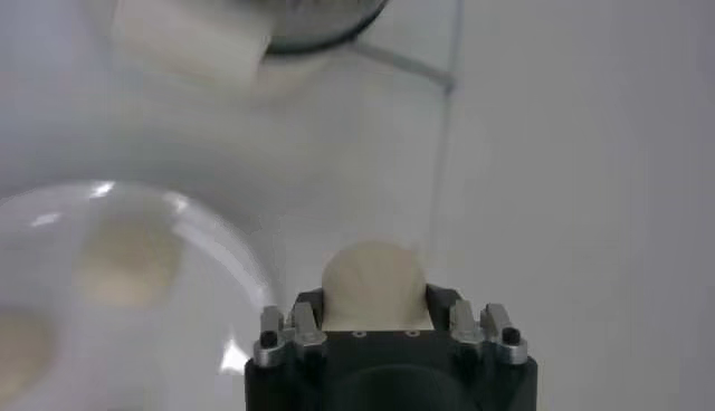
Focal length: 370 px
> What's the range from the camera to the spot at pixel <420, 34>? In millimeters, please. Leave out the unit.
506
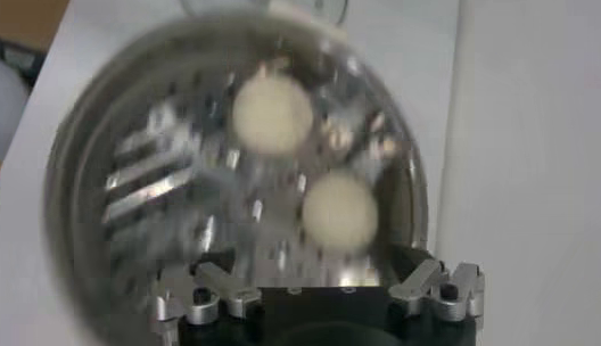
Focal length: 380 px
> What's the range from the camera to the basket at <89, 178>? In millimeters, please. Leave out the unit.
290
